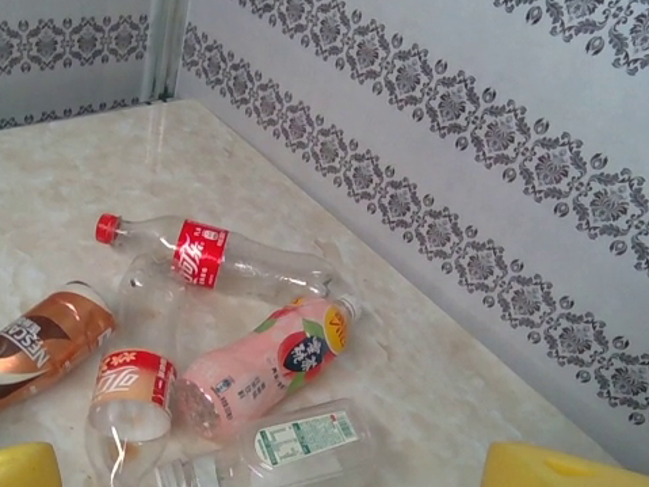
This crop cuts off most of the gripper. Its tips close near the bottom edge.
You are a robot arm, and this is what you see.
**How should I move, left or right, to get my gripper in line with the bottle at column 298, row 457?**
right

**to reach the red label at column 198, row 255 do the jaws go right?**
no

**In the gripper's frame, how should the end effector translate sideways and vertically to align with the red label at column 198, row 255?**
left 0.07 metres / down 0.14 metres

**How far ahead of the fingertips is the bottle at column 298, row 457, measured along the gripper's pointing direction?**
0.22 metres

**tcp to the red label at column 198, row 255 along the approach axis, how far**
0.40 metres

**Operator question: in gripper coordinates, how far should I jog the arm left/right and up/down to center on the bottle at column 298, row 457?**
right 0.02 metres / down 0.22 metres

